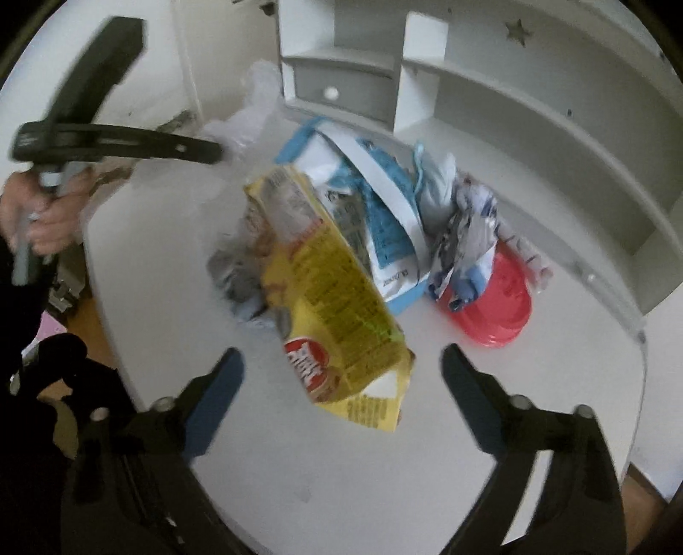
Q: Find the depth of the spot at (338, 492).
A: About 123 millimeters
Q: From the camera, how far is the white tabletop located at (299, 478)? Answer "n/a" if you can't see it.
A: About 127 millimeters
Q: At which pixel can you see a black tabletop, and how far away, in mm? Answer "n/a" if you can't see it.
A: n/a
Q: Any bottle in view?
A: No
